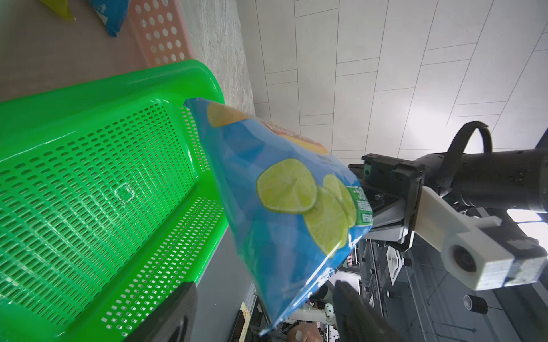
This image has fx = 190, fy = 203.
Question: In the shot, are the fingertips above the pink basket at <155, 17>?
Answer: No

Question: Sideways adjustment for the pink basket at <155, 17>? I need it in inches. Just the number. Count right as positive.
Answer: -6.1

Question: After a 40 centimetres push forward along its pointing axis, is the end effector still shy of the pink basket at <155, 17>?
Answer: No

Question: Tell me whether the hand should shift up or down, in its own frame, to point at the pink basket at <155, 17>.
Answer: up

